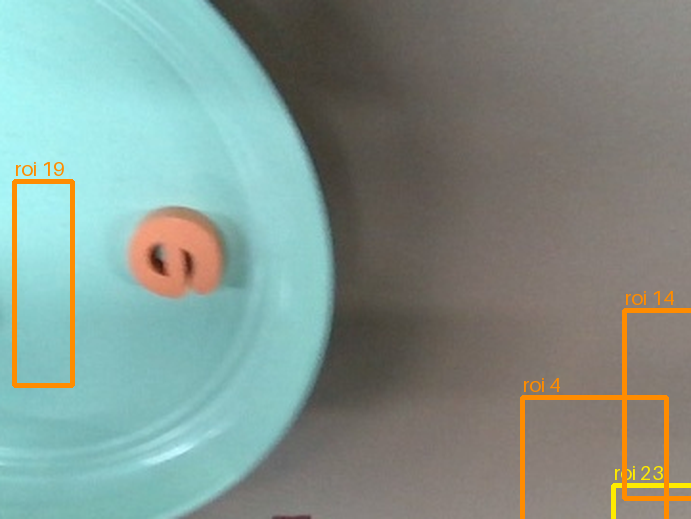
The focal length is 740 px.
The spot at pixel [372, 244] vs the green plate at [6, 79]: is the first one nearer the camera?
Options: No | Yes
No
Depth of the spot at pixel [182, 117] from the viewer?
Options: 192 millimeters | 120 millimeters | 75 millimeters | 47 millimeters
192 millimeters
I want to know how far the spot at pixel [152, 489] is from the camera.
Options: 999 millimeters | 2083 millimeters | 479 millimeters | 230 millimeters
230 millimeters
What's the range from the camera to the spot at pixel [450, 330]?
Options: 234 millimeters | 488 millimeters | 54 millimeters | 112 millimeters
234 millimeters
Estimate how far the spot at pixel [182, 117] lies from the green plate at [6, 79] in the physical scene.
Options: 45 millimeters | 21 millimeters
45 millimeters
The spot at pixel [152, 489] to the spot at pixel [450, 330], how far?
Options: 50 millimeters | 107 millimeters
107 millimeters
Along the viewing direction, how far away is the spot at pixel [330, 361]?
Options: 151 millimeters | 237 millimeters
237 millimeters
